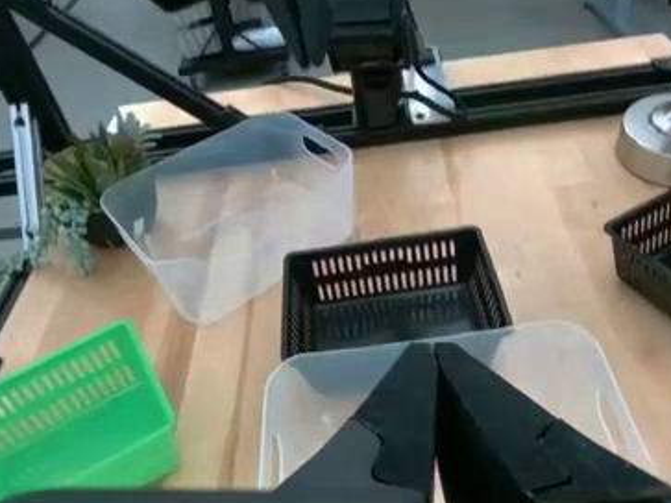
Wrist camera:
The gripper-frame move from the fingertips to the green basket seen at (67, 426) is 23.4cm left, 20.8cm down and 27.1cm forward.
